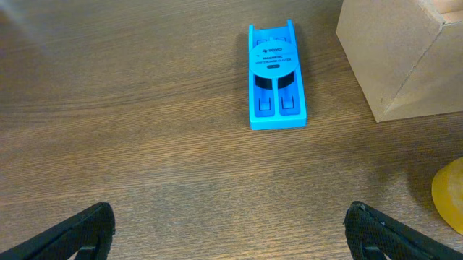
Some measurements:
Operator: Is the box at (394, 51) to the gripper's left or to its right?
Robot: Right
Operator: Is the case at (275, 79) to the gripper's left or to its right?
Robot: Right
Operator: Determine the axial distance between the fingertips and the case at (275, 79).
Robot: About 15.8 centimetres
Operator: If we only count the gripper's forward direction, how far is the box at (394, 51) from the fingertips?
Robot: About 11.3 centimetres
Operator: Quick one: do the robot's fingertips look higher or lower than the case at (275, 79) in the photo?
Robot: Lower
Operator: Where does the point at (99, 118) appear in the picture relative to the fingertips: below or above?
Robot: Above
